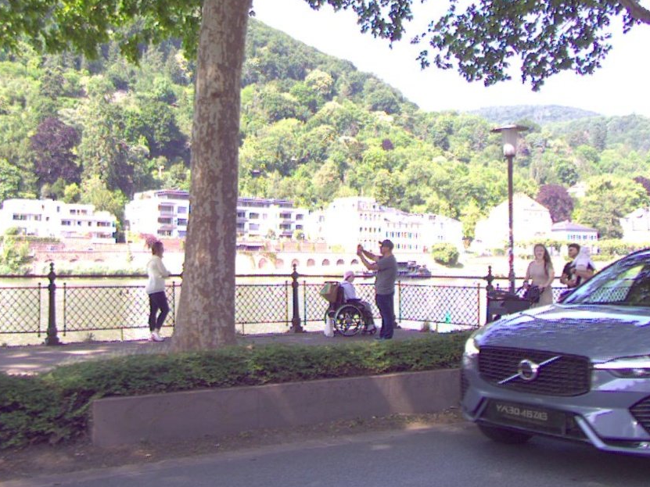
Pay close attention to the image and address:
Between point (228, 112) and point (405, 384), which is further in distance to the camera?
point (228, 112)

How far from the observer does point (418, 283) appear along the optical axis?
53.3ft

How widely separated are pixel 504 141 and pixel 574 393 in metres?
8.99

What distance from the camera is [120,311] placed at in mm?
12922

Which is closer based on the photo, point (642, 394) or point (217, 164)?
point (642, 394)

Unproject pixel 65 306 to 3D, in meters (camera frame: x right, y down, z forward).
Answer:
(-4.28, 1.00, 12.21)

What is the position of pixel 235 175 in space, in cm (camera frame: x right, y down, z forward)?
(-101, -74, 859)

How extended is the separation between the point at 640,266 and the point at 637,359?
7.82 ft

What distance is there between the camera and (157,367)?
20.2 ft

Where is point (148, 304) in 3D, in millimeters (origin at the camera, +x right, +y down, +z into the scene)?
(-3079, 1013, 13055)

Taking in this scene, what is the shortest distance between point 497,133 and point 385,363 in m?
7.57

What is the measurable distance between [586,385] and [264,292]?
31.5ft

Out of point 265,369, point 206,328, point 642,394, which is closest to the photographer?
point 642,394

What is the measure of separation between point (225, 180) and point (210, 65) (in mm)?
1252

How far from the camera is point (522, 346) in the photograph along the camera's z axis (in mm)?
6264

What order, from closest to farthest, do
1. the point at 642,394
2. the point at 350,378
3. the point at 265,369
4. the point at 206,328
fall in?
the point at 642,394 → the point at 265,369 → the point at 350,378 → the point at 206,328

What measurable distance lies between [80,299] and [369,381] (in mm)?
6800

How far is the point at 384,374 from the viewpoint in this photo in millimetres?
7582

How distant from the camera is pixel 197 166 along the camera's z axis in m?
8.59

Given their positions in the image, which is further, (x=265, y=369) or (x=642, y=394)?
(x=265, y=369)

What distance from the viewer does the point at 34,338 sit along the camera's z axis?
11803mm

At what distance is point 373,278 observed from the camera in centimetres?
1353

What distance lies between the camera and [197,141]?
853cm
